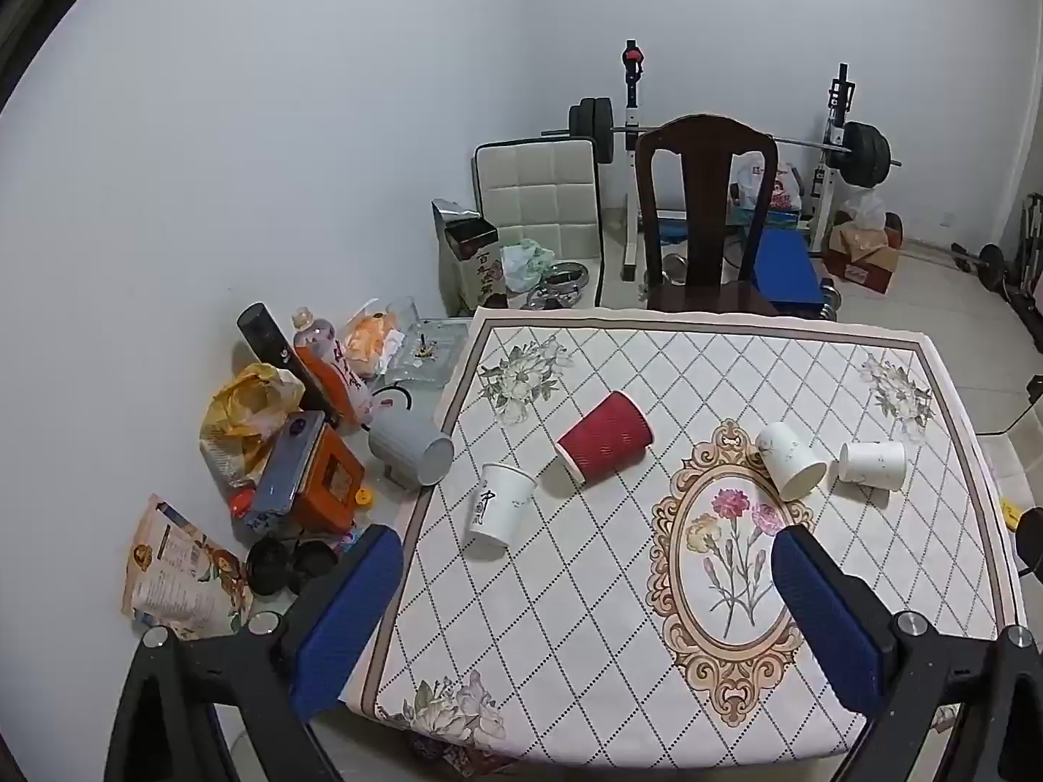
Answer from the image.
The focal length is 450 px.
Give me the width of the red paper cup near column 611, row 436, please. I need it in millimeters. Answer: about 114 mm
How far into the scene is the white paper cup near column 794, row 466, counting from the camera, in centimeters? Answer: about 48.8 cm
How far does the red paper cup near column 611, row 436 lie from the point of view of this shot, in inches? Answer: about 21.2 in
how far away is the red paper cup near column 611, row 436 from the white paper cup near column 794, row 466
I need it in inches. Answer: about 8.9 in
